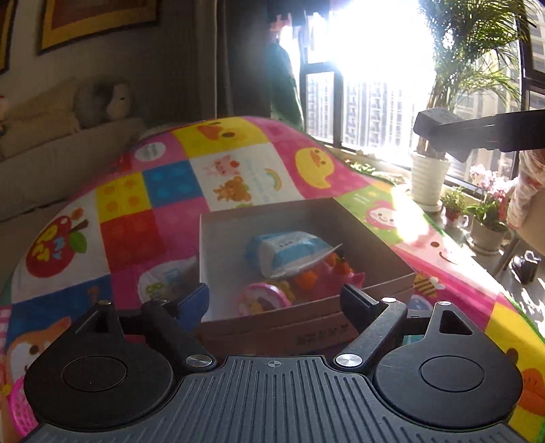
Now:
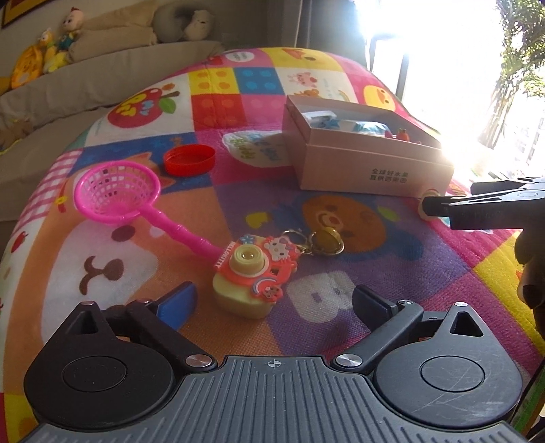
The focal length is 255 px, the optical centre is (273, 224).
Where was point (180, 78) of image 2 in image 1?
[88, 199]
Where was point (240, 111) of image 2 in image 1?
[155, 234]
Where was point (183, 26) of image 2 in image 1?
[103, 106]
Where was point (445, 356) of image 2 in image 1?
on the gripper
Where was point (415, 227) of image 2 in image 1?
hidden
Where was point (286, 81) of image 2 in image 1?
[203, 175]
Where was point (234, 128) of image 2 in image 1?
[151, 262]
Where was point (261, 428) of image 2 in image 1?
on the gripper
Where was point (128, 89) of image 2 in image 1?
[59, 186]
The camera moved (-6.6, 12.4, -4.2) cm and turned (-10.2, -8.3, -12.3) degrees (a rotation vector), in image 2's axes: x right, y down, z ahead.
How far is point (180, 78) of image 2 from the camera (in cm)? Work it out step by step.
Match in image 1: (88, 199)
Lens distortion: too large to triangulate
Estimated depth ≈ 44.5 cm
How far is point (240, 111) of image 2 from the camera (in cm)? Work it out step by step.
Match in image 1: (155, 234)
Lens distortion: too large to triangulate
Estimated depth ≈ 44.8 cm
